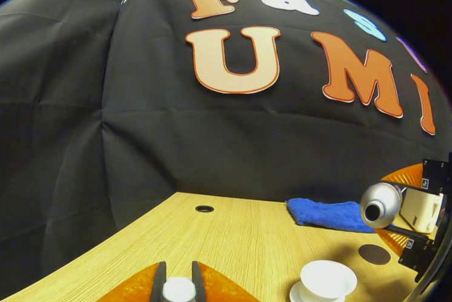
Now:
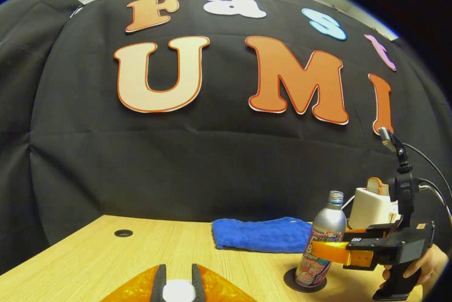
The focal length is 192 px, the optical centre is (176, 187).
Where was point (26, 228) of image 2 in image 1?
[97, 205]
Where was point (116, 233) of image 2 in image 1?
[196, 209]
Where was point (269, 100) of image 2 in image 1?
[340, 90]
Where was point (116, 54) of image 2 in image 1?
[187, 38]
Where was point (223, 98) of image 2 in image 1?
[299, 85]
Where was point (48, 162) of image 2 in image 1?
[123, 139]
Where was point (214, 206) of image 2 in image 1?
[291, 185]
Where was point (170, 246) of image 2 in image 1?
[254, 221]
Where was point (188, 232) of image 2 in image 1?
[266, 210]
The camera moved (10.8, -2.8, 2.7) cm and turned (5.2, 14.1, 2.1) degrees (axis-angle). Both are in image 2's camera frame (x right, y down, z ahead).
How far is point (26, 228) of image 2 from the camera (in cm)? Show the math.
Match in image 1: (97, 205)
Lens distortion: too large to triangulate
Depth ≈ 53.3 cm
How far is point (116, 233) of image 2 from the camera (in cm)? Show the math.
Match in image 1: (196, 209)
Lens distortion: too large to triangulate
Depth ≈ 53.2 cm
